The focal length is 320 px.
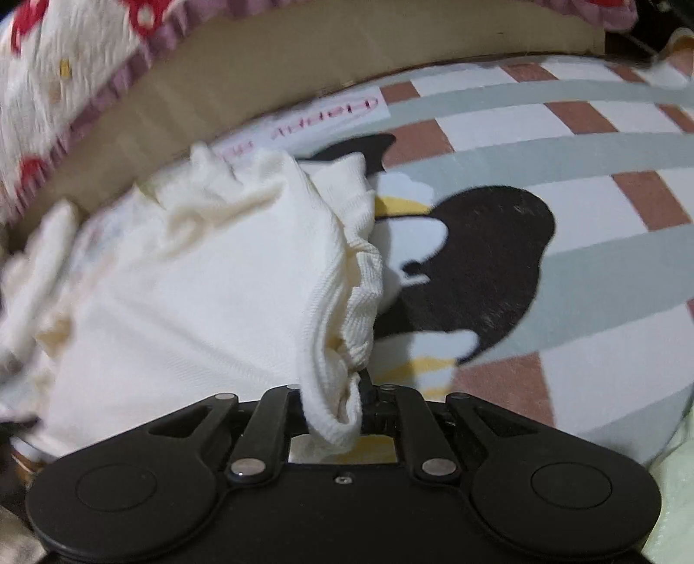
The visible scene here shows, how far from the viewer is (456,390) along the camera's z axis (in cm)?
16.7

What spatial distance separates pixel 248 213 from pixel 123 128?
0.454m

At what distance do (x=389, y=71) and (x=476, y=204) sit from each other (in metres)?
0.327

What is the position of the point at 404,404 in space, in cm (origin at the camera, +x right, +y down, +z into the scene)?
(1.7, 3.0, 8.7)

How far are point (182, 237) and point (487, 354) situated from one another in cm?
25.8

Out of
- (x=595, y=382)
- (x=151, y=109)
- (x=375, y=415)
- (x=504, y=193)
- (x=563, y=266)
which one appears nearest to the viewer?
(x=375, y=415)

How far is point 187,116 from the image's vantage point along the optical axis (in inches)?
17.35

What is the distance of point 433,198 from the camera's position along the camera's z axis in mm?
243

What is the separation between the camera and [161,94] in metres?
0.393

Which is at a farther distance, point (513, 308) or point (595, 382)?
point (513, 308)

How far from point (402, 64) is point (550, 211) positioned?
0.352 metres

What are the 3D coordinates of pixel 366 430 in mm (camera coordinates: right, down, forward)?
(7, 41, 95)

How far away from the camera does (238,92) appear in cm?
41.7

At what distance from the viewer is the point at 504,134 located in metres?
0.258

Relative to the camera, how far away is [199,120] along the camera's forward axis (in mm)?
452

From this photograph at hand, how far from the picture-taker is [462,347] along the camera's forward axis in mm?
178

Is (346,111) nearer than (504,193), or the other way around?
(504,193)

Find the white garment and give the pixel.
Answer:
(207, 277)

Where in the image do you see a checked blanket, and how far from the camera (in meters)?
[585,195], 0.195 meters
